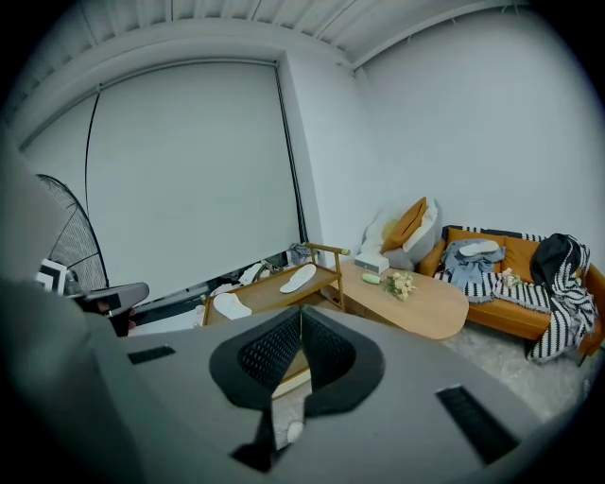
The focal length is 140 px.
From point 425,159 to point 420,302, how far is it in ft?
4.25

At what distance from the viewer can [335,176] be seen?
1.10 m

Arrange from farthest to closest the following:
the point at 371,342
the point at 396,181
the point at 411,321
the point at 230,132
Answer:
the point at 396,181
the point at 230,132
the point at 411,321
the point at 371,342

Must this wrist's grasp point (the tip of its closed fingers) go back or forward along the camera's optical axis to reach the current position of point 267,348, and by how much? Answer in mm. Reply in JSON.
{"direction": "back", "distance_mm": 38}

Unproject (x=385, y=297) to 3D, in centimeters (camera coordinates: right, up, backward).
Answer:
(46.0, -32.8, -70.3)

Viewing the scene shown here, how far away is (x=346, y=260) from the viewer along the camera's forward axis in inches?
49.57

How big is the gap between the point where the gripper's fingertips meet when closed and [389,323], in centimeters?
69.2

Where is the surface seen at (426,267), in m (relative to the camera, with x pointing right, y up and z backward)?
(0.866, -0.197, -0.806)

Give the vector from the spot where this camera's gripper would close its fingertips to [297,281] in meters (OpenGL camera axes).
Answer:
(-0.022, -0.156, -0.579)

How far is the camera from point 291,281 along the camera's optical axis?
2.279ft

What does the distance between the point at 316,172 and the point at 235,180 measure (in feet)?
1.97

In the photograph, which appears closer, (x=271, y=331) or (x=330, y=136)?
(x=271, y=331)

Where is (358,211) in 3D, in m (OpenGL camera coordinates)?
(0.536, 0.268, -1.311)

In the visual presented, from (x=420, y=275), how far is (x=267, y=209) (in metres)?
1.24

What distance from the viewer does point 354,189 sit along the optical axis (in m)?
1.24

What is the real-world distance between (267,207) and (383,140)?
4.755ft

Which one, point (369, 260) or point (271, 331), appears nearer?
point (271, 331)

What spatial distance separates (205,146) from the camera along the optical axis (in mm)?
783

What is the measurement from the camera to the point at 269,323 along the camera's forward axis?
0.08 m

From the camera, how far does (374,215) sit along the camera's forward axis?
1.47 metres

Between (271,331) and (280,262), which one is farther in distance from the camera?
(280,262)

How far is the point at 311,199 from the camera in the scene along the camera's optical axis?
1.11 metres

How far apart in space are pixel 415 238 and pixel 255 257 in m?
1.20

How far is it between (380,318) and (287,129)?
1.52 m

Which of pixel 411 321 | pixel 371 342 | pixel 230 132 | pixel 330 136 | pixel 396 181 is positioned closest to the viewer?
pixel 371 342

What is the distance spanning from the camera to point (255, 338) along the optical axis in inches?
2.43

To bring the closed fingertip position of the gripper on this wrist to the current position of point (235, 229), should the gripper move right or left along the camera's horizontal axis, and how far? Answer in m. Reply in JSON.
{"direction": "left", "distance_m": 0.501}
